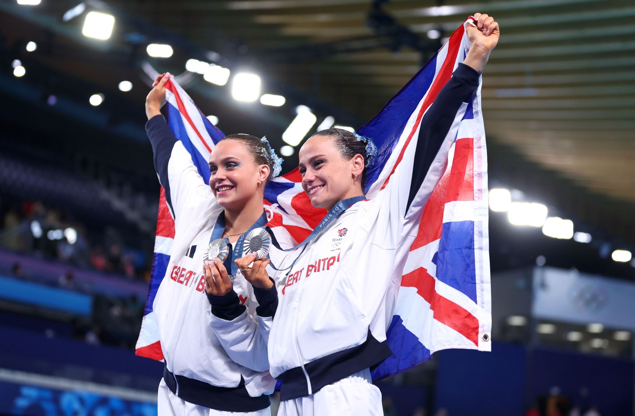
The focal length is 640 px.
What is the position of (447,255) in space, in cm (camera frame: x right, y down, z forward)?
(45, 16, 222)

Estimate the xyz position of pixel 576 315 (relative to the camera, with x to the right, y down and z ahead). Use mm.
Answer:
(6529, 2708, 16109)

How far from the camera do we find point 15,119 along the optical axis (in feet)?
49.0

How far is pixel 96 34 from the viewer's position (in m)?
7.48

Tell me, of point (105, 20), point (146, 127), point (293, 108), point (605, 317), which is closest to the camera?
point (146, 127)

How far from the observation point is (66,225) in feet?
41.0

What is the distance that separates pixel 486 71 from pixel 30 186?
35.0 ft

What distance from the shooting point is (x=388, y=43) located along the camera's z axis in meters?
7.65

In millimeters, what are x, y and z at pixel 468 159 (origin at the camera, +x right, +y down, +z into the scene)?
(538, -172, 2289)

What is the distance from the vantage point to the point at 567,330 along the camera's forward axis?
1608cm

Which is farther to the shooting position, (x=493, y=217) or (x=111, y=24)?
(x=493, y=217)

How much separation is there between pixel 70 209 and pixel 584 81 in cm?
1189

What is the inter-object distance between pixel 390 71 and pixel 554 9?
2.64 metres

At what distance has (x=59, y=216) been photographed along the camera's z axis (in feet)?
46.1

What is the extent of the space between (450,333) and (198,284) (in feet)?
2.99

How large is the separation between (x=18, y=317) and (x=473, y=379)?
887 centimetres

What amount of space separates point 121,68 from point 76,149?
6.07 meters

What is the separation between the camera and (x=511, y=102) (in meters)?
9.00

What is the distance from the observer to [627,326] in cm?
1623

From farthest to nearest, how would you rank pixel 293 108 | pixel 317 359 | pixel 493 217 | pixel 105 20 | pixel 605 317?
pixel 605 317 > pixel 493 217 > pixel 293 108 > pixel 105 20 > pixel 317 359

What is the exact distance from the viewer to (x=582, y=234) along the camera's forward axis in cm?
1251

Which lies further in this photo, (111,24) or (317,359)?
(111,24)

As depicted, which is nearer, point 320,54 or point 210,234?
point 210,234
